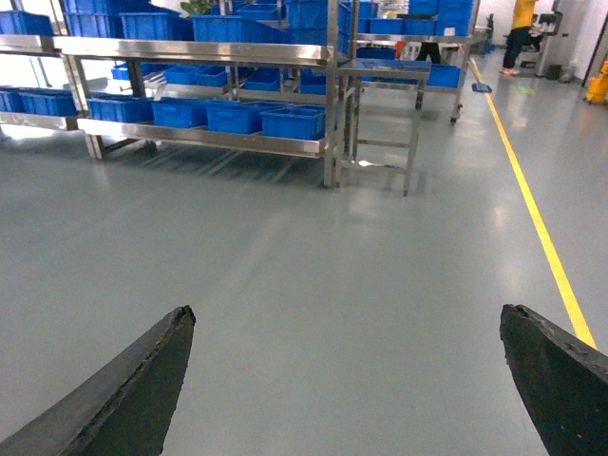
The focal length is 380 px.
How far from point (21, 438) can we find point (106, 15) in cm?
296.8

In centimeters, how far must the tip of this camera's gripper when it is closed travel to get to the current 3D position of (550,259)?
217.5

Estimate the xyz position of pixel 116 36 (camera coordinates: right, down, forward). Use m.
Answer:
(-1.250, -1.296, 2.459)

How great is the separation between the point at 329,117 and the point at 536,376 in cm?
246.2

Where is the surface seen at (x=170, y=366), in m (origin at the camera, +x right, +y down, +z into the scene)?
(-0.031, 0.029, 0.086)

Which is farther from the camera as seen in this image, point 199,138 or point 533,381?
point 199,138

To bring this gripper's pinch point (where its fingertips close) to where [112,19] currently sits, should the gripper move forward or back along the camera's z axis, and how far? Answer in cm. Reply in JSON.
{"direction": "forward", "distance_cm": 230.3}

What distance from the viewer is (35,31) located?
260.1cm

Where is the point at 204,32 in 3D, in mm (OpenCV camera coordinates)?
(-637, -1238, 2305)

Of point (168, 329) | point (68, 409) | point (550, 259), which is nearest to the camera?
point (68, 409)

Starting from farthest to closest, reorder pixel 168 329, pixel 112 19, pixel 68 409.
pixel 112 19 → pixel 168 329 → pixel 68 409

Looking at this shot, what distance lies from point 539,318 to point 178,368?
8.9 cm

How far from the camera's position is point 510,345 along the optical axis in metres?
0.096

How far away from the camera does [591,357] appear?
3.19 inches

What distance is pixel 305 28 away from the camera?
8.288ft

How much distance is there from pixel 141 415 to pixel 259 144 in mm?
2506

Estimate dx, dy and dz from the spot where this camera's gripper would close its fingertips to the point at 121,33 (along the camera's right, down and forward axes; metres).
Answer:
(-1.236, -1.347, 2.374)

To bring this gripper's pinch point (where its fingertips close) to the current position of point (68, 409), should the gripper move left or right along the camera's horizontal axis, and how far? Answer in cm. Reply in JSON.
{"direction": "left", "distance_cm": 5.1}

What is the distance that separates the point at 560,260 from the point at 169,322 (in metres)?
2.225

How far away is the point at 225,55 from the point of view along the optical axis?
7.445ft

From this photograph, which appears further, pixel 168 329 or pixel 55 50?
pixel 55 50

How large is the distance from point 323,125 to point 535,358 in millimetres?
2577

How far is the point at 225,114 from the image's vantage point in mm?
2525

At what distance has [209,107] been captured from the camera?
2559 millimetres

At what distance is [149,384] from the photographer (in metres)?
0.077

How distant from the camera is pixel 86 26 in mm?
2443
